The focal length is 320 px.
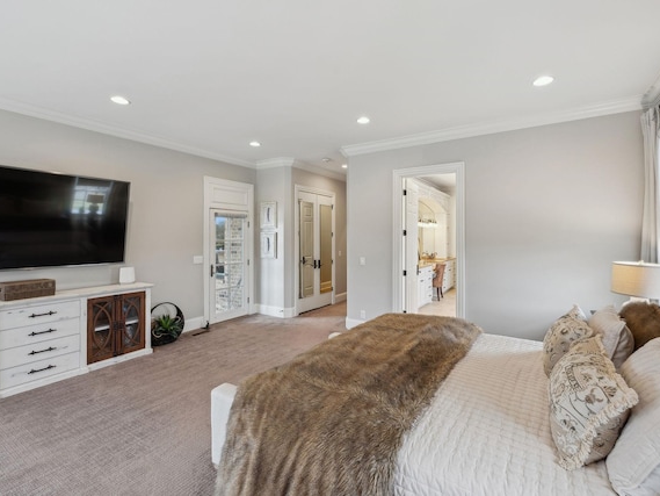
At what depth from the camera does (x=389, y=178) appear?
4.54 m

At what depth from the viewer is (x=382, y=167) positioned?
4.60 meters

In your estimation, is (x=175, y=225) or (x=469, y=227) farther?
(x=175, y=225)

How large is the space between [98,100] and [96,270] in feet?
6.40

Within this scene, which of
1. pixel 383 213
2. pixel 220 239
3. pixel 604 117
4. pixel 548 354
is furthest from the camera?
pixel 220 239

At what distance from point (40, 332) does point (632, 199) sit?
237 inches

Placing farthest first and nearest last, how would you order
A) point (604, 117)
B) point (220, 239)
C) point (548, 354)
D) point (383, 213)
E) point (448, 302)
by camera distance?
point (448, 302)
point (220, 239)
point (383, 213)
point (604, 117)
point (548, 354)

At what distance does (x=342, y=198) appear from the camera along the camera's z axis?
285 inches

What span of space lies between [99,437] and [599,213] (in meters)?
4.90

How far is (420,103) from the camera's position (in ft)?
10.7

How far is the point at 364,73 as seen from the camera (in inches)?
105

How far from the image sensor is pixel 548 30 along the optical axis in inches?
82.1

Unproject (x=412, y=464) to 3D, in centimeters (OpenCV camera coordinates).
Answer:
(31, 81, 120)

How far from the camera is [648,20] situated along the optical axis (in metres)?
1.98

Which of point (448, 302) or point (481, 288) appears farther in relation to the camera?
point (448, 302)

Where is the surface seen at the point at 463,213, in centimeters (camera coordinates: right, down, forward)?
(168, -43, 399)

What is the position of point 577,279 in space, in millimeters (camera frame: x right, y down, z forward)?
(2676, 340, 3404)

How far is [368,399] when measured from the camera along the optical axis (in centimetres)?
149

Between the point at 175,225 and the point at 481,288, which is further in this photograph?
the point at 175,225

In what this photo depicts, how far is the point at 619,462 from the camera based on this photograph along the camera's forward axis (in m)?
1.01

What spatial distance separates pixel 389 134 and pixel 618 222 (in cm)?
269

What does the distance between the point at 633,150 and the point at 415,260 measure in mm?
2668

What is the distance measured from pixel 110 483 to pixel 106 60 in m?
2.93
